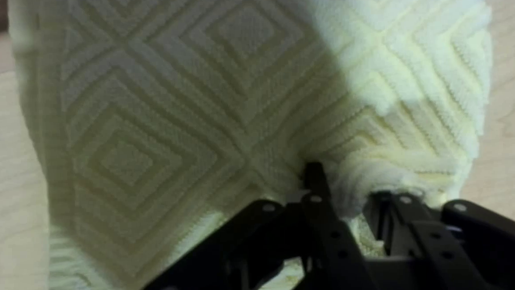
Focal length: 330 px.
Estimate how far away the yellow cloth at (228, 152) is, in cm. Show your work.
True size ≈ 21.7 cm
Edge pixels: (37, 152), (477, 152)
Size in pixels = 477 - 37 = 440 px
Distance = focal length * true size / size in pixels = 330 * 21.7 / 440 = 16.3 cm
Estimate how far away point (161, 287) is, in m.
0.083
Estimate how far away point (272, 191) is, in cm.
16.3
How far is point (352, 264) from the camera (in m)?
0.085
